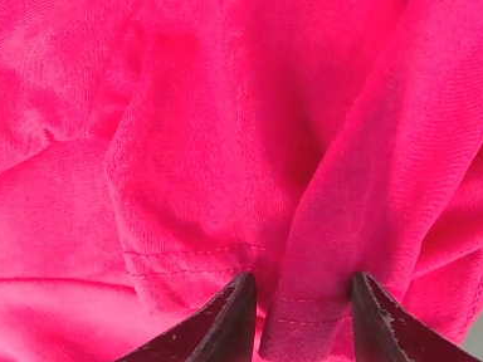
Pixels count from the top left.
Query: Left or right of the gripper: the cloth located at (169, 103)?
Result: left
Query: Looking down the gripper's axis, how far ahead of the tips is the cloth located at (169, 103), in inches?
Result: 1.2
